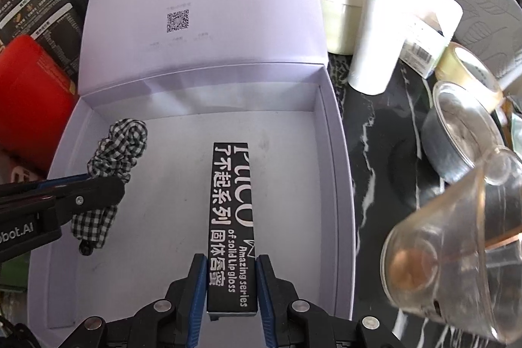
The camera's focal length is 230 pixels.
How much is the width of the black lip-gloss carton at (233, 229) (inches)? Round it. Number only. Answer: 1
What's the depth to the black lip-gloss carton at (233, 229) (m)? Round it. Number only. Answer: 0.13
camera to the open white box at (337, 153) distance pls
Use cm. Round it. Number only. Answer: 13
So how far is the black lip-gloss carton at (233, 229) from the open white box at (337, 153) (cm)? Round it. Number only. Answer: 8
